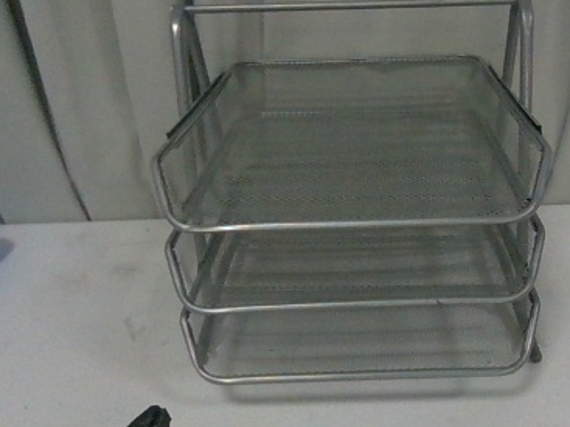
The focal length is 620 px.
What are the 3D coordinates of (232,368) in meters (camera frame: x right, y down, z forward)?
(-0.042, 0.125, 0.494)

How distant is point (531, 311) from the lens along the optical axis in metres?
0.42

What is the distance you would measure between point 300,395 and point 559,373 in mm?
209

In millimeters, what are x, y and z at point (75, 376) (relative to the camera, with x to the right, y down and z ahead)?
(-175, 137, 526)

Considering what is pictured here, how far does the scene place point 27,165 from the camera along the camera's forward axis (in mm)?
730

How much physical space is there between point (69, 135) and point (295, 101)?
0.818 feet

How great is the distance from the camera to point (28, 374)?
21.02 inches

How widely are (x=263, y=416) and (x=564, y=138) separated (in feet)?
1.50

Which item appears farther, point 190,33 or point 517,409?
point 190,33

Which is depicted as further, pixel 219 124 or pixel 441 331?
pixel 219 124

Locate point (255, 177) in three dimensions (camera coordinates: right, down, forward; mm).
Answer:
(-26, -32, 586)

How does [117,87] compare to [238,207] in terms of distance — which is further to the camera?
[117,87]

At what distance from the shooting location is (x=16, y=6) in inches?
25.87

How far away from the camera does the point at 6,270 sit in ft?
2.26

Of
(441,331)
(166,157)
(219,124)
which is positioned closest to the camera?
(166,157)

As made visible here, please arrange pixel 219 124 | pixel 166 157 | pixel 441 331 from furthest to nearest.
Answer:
pixel 219 124, pixel 441 331, pixel 166 157

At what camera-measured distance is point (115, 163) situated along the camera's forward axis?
72.6cm

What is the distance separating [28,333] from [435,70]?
1.555 feet

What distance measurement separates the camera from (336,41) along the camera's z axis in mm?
652

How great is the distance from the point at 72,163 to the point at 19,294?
159 mm

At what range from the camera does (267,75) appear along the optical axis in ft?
2.22

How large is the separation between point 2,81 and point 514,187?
1.736 ft

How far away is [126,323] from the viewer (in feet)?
1.92
